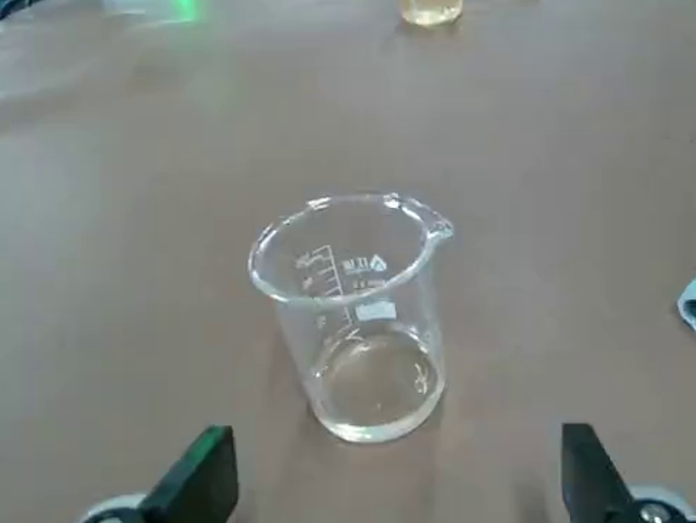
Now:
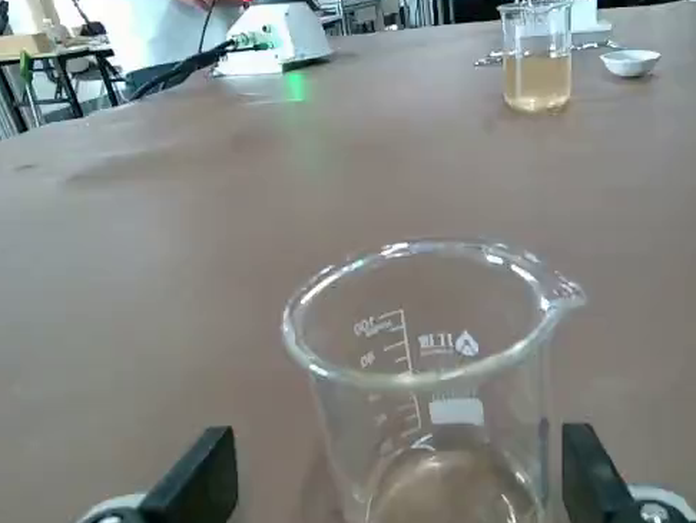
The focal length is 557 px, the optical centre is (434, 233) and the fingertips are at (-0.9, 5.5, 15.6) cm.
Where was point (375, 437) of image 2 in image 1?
[320, 335]
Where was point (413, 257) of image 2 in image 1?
[332, 207]
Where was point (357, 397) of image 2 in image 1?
[308, 314]
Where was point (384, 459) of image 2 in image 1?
[328, 349]
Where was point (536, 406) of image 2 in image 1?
[432, 300]
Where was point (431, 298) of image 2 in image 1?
[349, 234]
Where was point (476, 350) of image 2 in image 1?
[384, 267]
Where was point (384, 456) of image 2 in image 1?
[327, 347]
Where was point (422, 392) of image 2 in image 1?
[351, 304]
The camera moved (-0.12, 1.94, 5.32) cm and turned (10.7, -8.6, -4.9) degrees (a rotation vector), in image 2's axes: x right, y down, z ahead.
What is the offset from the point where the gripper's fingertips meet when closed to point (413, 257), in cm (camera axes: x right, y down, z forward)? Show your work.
Same point in image 1: (332, 207)
Lens distortion: small
Without the rotation = (332, 207) rotated by (-10.7, 8.6, 4.9) degrees = (415, 306)
Disparity in y = 306 - 257 = 49 px
Pixels from centre = 306 - 233 = 73 px
Depth = (focal length · move down - pixels from centre · move ahead) / disparity = (557 · 1.94 - 73 · 5.32) / 49 = (1080.58 - 388.36) / 49 = 692.22 / 49 = 14.1 cm
Right of the camera = (x - centre x) · depth / focal length = (413 - 434) · 14.1 / 557 = -0.5 cm
Down from the camera = (y - centre y) · depth / focal length = (257 - 233) · 14.1 / 557 = 0.6 cm
Offset = (right, down, depth) - fingertips = (-0.5, 0.6, 14.1) - (-0.9, 5.5, 15.6) = (0.4, -4.9, -1.5) cm
Between the fingers? no
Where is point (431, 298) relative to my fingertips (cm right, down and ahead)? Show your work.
Same point in image 1: (349, 234)
Lens distortion: small
Without the rotation = (349, 234) rotated by (-10.7, 8.6, 4.9) degrees = (428, 335)
Disparity in y = 335 - 298 = 37 px
Pixels from centre = 335 - 233 = 102 px
Depth = (focal length · move down - pixels from centre · move ahead) / disparity = (557 · 1.94 - 102 · 5.32) / 37 = (1080.58 - 542.64) / 37 = 537.94 / 37 = 14.5 cm
Right of the camera = (x - centre x) · depth / focal length = (431 - 434) · 14.5 / 557 = -0.1 cm
Down from the camera = (y - centre y) · depth / focal length = (298 - 233) · 14.5 / 557 = 1.7 cm
Offset = (right, down, depth) - fingertips = (-0.1, 1.7, 14.5) - (-0.9, 5.5, 15.6) = (0.8, -3.8, -1.1) cm
Between the fingers? no
